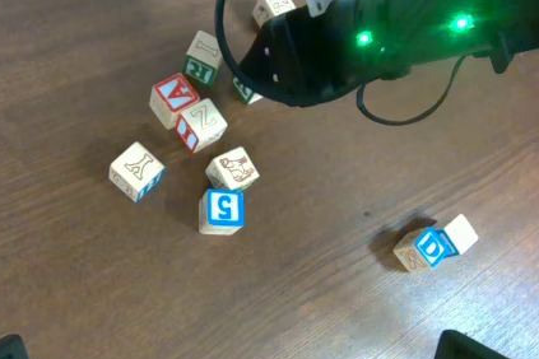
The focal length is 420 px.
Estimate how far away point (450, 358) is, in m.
0.09
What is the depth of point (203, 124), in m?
0.35
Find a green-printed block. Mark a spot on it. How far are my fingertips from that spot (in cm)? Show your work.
Where the fingertips would meet: pixel (229, 355), depth ~ 9.5 cm
Green-printed block: pixel (198, 69), depth ~ 37.2 cm
Ahead = object depth - fingertip depth = 37.2 - 9.5 = 27.7 cm
Right of the fingertips ~ -3.1 cm
Down from the fingertips ~ -16.0 cm
Straight-line distance = sqrt(ahead**2 + right**2 + down**2) = sqrt(27.7**2 + (-3.1)**2 + (-16.0)**2) = 32.1 cm
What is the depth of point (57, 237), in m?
0.32
